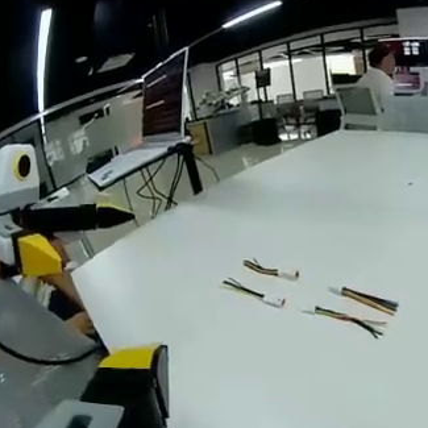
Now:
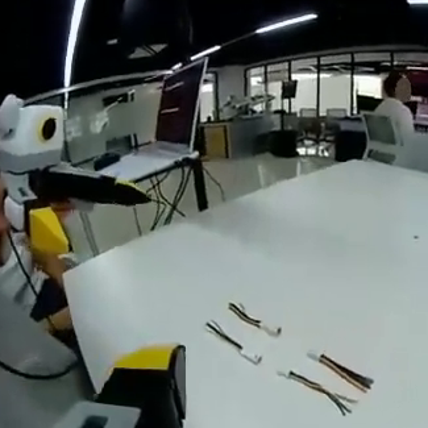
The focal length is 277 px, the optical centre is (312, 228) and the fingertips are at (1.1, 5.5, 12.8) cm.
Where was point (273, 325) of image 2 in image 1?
[290, 271]
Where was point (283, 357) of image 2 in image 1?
[306, 296]
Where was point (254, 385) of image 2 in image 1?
[280, 324]
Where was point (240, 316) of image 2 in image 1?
[256, 270]
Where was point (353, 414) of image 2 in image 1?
[385, 335]
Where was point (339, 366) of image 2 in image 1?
[362, 295]
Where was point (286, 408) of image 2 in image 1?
[317, 341]
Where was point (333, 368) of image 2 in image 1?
[357, 298]
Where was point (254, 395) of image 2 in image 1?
[283, 335]
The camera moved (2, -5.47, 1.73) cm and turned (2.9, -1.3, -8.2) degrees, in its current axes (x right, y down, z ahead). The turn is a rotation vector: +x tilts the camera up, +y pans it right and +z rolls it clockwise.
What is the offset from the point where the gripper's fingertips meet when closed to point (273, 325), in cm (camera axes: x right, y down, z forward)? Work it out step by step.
Same point in image 1: (290, 271)
Lens distortion: too large to triangulate
Depth ≈ 34.2 cm
Right of the camera ≈ -5.1 cm
Down from the camera ≈ 12.6 cm
Offset = (right, down, depth) − fingertips = (-5.1, 12.6, 34.2) − (1.1, 5.5, 12.8) = (-6.2, 7.1, 21.4) cm
Between the fingers? no
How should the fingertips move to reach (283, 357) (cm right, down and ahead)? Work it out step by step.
Same point in image 1: (306, 296)
Lens distortion: too large to triangulate
Depth ≈ 29.6 cm
Right of the camera ≈ -3.3 cm
Down from the camera ≈ 15.0 cm
Offset = (right, down, depth) − fingertips = (-3.3, 15.0, 29.6) − (1.1, 5.5, 12.8) = (-4.4, 9.5, 16.8) cm
Between the fingers? no
